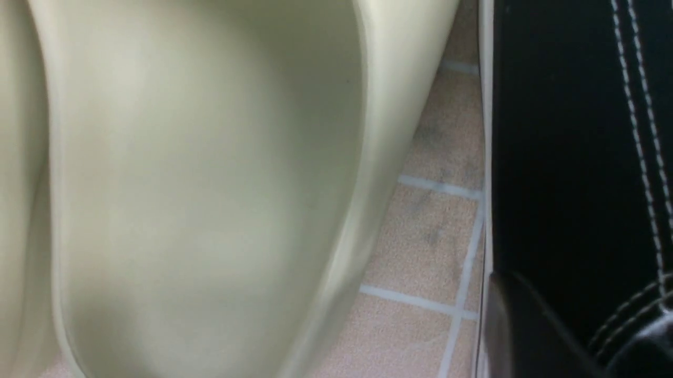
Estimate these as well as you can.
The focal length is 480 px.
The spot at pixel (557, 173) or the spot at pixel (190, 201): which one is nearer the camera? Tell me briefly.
The spot at pixel (557, 173), it seems.
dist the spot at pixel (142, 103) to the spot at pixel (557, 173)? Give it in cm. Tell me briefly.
About 13.0 cm, straight-line.
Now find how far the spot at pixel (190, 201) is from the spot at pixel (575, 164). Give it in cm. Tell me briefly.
roughly 11.7 cm
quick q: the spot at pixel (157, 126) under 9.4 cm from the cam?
nope
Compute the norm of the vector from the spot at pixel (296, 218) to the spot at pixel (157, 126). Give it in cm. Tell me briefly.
Roughly 5.6 cm.
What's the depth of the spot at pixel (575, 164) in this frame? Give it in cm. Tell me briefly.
12.3 cm, roughly.
